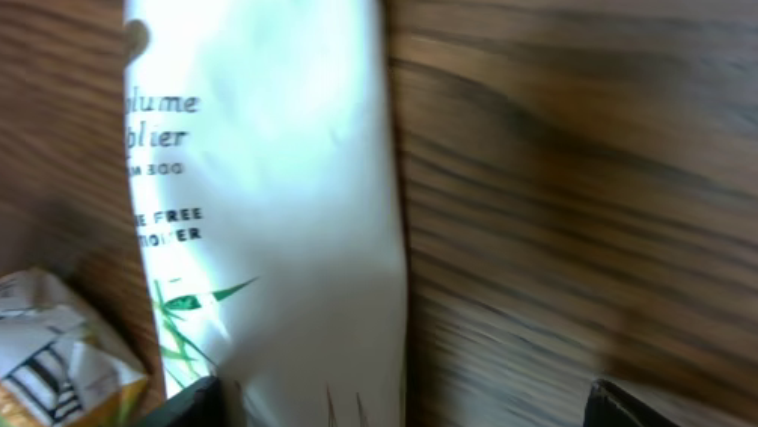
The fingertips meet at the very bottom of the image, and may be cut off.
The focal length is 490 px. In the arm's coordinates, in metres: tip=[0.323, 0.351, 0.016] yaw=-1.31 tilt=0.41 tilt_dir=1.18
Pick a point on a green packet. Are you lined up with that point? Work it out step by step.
Green packet: at (38, 379)
Where the gripper would land: (442, 350)
Error right in the picture ≈ -0.105 m
Error up in the picture ≈ -0.013 m
Picture right, in the arm's axes = (cos(yaw), sin(yaw)) = (cos(-1.31), sin(-1.31)) = (0.258, -0.966)
Picture up, in the arm's axes = (-sin(yaw), cos(yaw)) = (0.966, 0.258)
Move = error right × picture right + error up × picture up = -0.105 × (0.258, -0.966) + (-0.013) × (0.966, 0.258) = (-0.040, 0.098) m
Goal = tip + move = (0.323, 0.351) + (-0.040, 0.098) = (0.283, 0.449) m
Distance to move = √((-0.040)² + 0.098²) = 0.106 m
Lined up (within 0.02 m)? 0.106 ≥ 0.02, so no
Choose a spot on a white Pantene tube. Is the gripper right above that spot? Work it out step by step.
White Pantene tube: at (262, 163)
Where the gripper would land: (442, 350)
Error right in the picture ≈ -0.031 m
Error up in the picture ≈ 0.047 m
Picture right, in the arm's axes = (cos(yaw), sin(yaw)) = (cos(-1.31), sin(-1.31)) = (0.258, -0.966)
Picture up, in the arm's axes = (-sin(yaw), cos(yaw)) = (0.966, 0.258)
Move = error right × picture right + error up × picture up = -0.031 × (0.258, -0.966) + 0.047 × (0.966, 0.258) = (0.037, 0.042) m
Goal = tip + move = (0.323, 0.351) + (0.037, 0.042) = (0.360, 0.393) m
Distance to move = √(0.037² + 0.042²) = 0.056 m
Lined up (within 0.02 m)? 0.056 ≥ 0.02, so no
